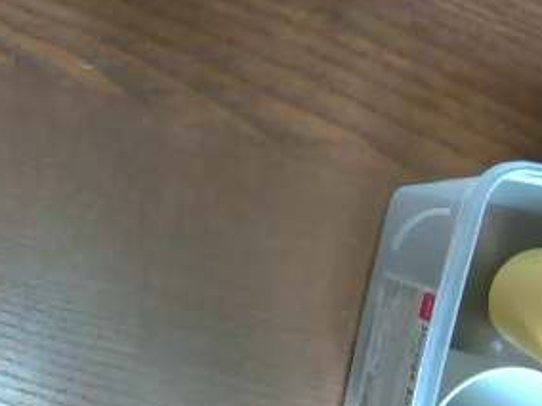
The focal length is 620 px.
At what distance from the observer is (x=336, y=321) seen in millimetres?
356

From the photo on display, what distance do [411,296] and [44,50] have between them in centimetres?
21.5

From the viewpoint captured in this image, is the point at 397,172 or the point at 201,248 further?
the point at 397,172

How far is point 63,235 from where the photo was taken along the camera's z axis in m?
0.31

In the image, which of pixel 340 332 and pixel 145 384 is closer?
pixel 145 384

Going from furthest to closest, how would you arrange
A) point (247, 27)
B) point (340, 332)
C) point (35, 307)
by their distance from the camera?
point (340, 332) > point (247, 27) > point (35, 307)

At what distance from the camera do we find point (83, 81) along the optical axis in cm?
31.2

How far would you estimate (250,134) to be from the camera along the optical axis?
1.108 feet

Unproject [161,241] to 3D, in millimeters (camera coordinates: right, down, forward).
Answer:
(-59, 20, 327)

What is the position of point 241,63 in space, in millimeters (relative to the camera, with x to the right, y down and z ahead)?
(-17, -72, 335)

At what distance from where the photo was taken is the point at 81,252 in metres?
0.32

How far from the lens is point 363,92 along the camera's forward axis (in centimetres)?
35.4

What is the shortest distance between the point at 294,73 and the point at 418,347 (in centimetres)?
15.6

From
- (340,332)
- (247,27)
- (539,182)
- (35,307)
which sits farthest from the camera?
(340,332)

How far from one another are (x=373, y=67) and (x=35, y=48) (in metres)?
0.18

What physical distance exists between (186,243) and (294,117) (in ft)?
0.29

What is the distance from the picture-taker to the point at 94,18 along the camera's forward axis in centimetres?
31.3

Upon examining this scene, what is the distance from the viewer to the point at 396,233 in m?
0.34

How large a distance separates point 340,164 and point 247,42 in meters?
0.08

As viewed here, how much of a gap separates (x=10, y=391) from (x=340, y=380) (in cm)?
18.4

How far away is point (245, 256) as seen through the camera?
0.34 metres

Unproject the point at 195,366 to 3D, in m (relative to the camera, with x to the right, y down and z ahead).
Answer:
(-0.042, 0.090, 0.334)
